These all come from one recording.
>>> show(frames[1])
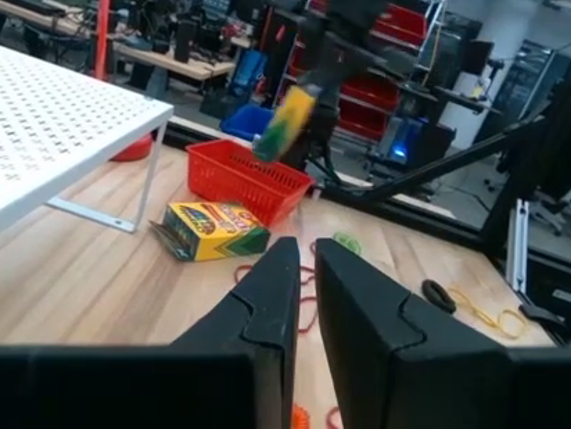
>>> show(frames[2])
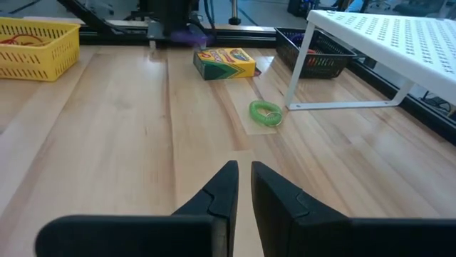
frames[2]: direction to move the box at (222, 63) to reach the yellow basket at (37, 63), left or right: left
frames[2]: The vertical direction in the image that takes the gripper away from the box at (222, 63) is down.
